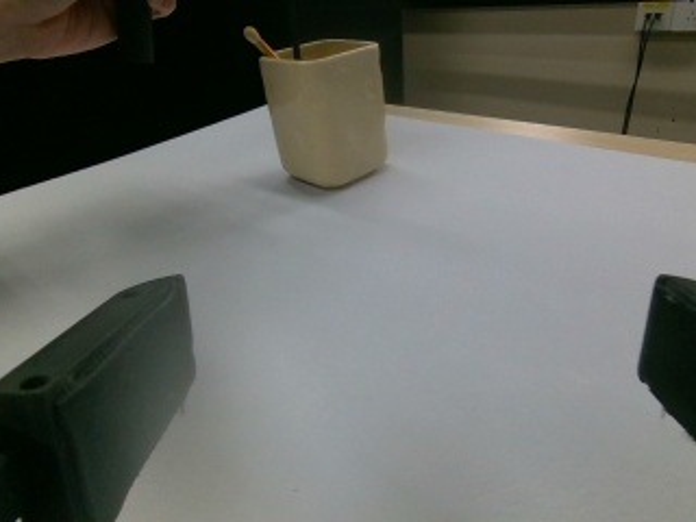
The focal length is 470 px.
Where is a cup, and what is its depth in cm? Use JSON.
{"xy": [325, 88], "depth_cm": 36.8}
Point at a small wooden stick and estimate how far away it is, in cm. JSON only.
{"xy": [251, 33], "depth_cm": 39.2}
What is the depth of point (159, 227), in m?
0.396
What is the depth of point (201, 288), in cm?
31.2
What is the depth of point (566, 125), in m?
1.475
